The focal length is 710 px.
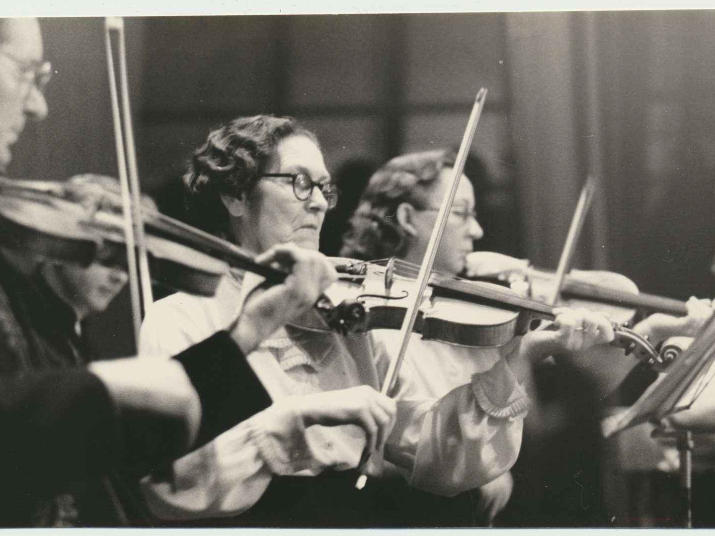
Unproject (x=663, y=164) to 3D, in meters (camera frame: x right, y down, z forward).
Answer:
(0.99, -0.33, 2.27)

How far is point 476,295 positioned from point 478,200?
318 mm

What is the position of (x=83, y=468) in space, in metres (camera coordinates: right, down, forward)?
(-0.84, 0.62, 2.18)

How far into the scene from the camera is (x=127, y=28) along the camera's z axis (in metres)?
2.26

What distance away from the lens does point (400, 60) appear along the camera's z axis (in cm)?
228

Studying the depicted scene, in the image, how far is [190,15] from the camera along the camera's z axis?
2271 mm

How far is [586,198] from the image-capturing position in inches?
88.8

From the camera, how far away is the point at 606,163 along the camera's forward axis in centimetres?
227

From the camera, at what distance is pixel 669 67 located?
2.27 metres

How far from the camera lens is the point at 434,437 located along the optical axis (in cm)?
221

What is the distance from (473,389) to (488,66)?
40.6 inches

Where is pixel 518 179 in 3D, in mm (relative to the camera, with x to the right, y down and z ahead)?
(512, -281, 2255)

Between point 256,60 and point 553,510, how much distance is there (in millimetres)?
1709

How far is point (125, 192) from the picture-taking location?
2.15 metres

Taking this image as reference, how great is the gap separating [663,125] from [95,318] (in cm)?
189

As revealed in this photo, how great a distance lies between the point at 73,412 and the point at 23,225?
59cm

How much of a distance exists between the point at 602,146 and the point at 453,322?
76 centimetres

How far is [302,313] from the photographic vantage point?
2137 millimetres
